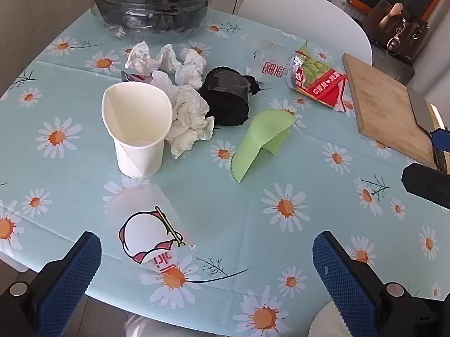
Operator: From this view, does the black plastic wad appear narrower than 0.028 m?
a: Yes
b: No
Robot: b
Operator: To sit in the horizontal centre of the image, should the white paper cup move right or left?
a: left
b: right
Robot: b
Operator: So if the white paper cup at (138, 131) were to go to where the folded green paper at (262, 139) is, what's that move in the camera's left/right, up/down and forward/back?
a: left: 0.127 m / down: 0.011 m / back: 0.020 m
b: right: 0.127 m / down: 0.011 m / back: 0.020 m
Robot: b
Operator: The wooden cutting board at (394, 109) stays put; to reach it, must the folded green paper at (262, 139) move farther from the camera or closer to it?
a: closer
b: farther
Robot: b
